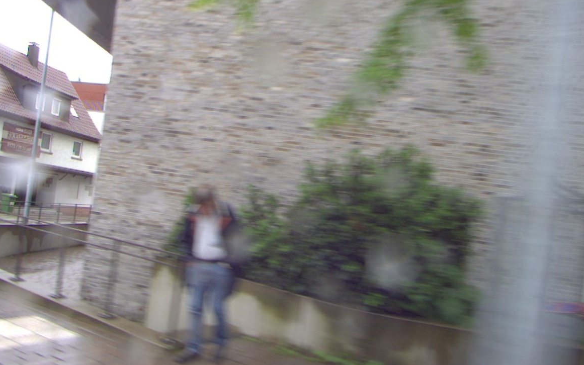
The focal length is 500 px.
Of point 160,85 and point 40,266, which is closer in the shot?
point 160,85

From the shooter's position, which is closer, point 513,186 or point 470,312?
point 470,312

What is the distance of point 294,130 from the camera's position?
8.23 metres

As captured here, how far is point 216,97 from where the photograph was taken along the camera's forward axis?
8332 mm

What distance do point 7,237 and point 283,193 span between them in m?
9.54

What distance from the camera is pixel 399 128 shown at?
8115 millimetres

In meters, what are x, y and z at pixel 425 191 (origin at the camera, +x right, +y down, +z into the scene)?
(1.63, 0.11, 6.21)

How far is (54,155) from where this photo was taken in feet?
108

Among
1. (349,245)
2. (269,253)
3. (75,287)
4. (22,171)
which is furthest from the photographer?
(22,171)

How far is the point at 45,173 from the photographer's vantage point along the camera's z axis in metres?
32.1

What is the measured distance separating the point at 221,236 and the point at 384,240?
6.14ft

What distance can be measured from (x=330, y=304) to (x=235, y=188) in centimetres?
357

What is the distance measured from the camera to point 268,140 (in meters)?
8.24

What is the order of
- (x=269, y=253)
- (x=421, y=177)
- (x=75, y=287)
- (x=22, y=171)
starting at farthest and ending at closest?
(x=22, y=171) → (x=75, y=287) → (x=421, y=177) → (x=269, y=253)

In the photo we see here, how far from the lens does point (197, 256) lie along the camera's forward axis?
14.8ft

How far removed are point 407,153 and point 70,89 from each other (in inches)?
1444

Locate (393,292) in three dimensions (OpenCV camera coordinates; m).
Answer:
(1.03, 1.09, 5.09)

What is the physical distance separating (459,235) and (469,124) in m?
2.66

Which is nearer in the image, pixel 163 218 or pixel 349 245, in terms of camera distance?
pixel 349 245

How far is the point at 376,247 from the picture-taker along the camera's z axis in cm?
532

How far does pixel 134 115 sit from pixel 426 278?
5.58m

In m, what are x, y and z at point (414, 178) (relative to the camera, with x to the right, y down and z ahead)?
(1.59, -0.04, 6.63)

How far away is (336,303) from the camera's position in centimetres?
519
